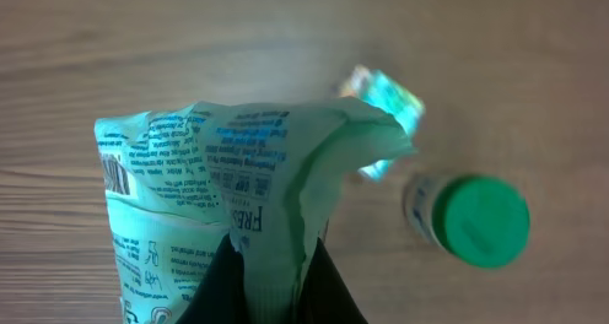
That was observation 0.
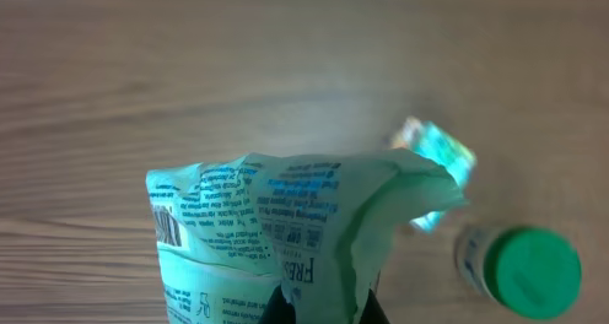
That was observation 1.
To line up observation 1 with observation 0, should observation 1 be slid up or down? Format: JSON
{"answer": "up"}

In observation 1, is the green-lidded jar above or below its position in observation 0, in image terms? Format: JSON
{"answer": "below"}

